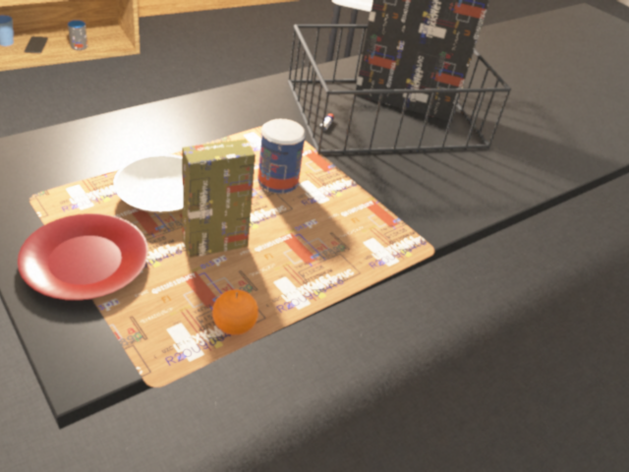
Question: For this image, determine the depth of the bowl located at (151, 183). In mm, please. Answer in JSON.
Answer: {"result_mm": 1093}

Question: How far does the can located at (280, 155) sit from the plate located at (83, 256) in mm? Answer in JSON.
Answer: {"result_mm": 352}

Question: Could you check which is nearer to the camera, the can located at (280, 155) or the box located at (216, 196)? Answer in JSON.
Answer: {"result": "box"}

Question: how far past the plate located at (83, 256) is point (412, 330), depth-wise
In mm, please. Answer in JSON.
Answer: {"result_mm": 882}

Question: Between point (31, 199) and point (518, 382), which is at greater depth? Answer in JSON.
Answer: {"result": "point (518, 382)"}

Question: Which is the more distant of point (81, 121) and point (325, 427)? Answer in JSON.
Answer: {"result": "point (325, 427)"}

Question: Tell me how far into the scene point (264, 182) sits, measured from the camera. In mm, please. Answer in JSON.
Answer: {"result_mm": 1110}

Question: Based on this photo, what's the distance between the box located at (216, 196) and point (81, 121) in mm? Answer in JSON.
Answer: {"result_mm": 459}

